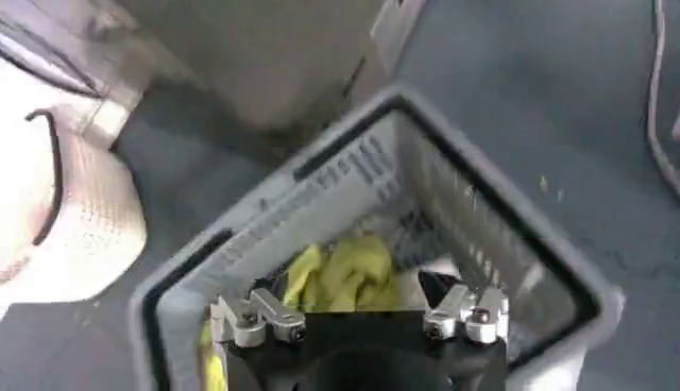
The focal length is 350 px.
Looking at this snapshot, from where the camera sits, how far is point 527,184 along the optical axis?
471 millimetres
